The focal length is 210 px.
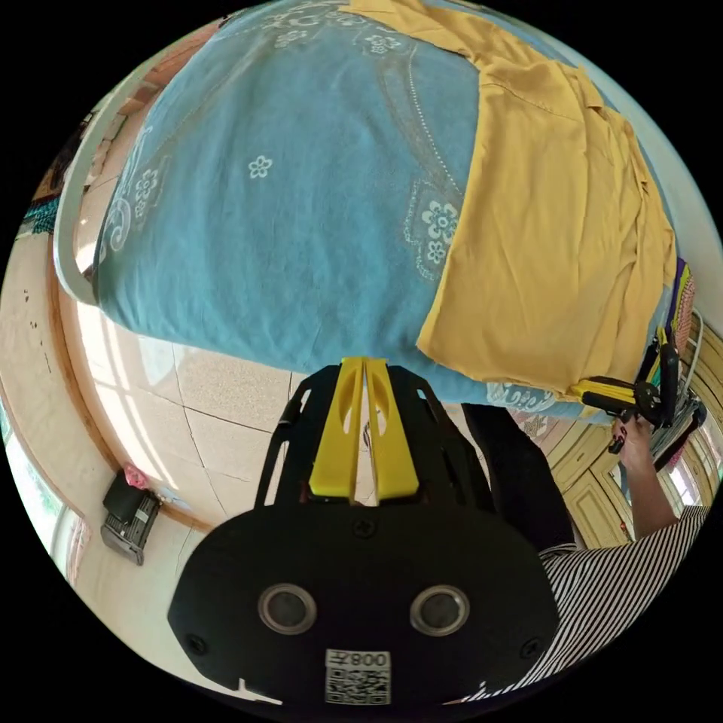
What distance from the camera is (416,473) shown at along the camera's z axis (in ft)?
0.216

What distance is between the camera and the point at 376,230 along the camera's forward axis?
13.4cm

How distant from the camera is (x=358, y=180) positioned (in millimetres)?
115

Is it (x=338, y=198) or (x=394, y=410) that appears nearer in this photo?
(x=394, y=410)

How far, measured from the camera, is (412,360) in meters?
0.184

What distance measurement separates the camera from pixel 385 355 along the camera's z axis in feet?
0.591

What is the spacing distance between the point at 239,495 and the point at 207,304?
1.475 meters

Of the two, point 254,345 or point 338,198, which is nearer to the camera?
point 338,198

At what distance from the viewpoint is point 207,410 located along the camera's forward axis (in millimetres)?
755

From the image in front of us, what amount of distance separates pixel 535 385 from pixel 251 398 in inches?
32.50

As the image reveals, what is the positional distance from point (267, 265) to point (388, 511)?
6.57 inches

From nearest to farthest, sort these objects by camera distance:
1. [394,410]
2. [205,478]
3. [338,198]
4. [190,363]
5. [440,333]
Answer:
[394,410] → [338,198] → [440,333] → [190,363] → [205,478]

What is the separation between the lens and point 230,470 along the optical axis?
37.69 inches

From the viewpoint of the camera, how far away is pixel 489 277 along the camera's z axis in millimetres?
146

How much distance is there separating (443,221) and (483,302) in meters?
0.073

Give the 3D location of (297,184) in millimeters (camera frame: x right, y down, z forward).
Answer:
(-47, -132, 113)

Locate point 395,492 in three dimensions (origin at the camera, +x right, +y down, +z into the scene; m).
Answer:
(0.010, 0.040, 0.061)

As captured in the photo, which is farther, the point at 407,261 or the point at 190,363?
the point at 190,363

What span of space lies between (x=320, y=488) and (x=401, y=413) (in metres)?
0.044

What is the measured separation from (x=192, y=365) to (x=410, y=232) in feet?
2.865

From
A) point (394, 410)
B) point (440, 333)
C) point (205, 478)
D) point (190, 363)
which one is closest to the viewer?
point (394, 410)

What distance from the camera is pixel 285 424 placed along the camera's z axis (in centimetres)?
8.2

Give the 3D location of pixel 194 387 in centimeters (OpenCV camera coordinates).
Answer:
(-69.1, 7.7, 70.2)
